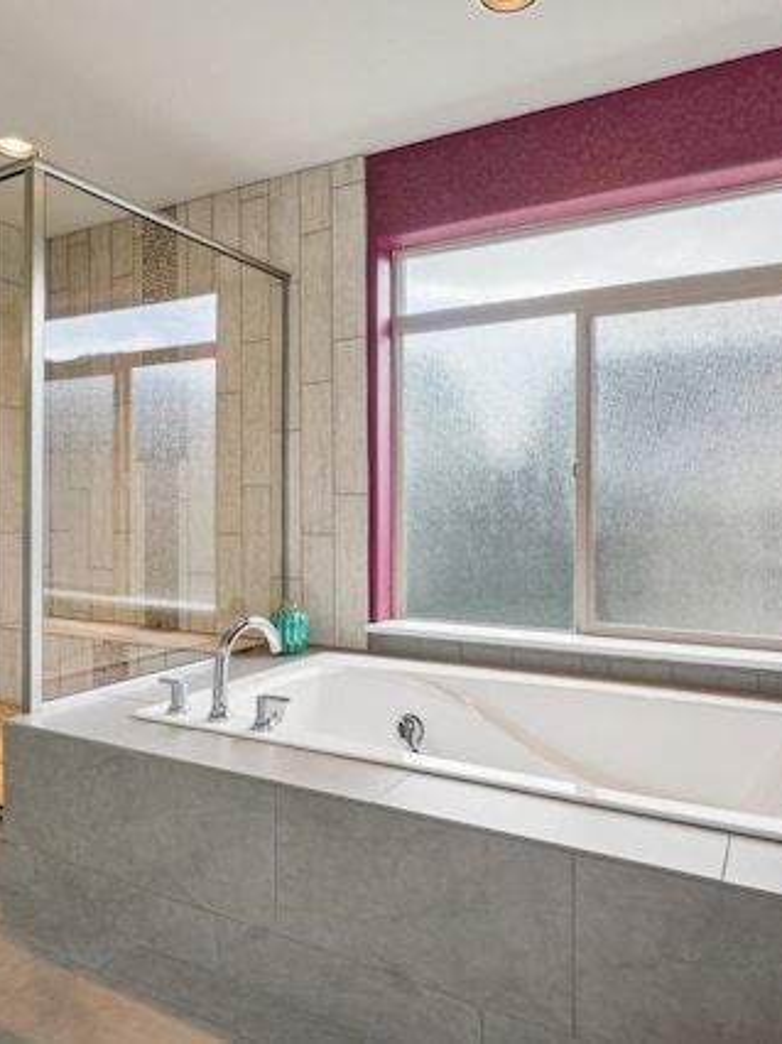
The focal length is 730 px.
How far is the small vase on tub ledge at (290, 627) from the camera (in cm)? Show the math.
Edges: (285, 600), (301, 654)
True size ~ 21.6 cm
Size in pixels = sqrt((301 - 285)**2 + (654 - 600)**2) = 56 px
Distance = focal length * true size / size in pixels = 730 * 21.6 / 56 = 281.6 cm
